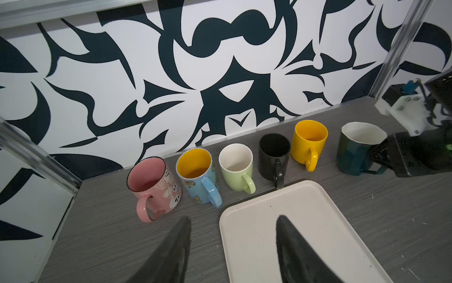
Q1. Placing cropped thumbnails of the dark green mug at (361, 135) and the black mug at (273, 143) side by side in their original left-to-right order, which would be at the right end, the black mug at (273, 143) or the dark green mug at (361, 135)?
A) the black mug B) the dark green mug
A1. B) the dark green mug

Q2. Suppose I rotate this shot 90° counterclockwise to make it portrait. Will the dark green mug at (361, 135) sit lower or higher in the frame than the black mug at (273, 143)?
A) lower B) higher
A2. B) higher

